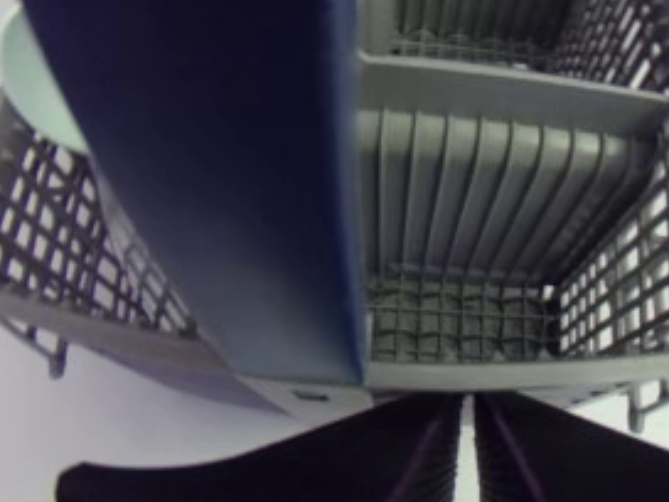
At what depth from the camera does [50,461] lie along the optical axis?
0.187m

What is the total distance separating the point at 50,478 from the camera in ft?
0.606

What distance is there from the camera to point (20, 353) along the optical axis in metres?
0.205

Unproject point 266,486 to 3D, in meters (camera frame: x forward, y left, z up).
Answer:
(0.056, 0.008, -0.025)

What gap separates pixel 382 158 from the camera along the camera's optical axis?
15.2 cm

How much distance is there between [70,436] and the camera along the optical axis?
0.625 ft

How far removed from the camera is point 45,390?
0.650ft

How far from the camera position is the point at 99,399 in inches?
7.69

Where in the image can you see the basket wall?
(522, 227)

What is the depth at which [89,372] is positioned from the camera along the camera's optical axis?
0.200m
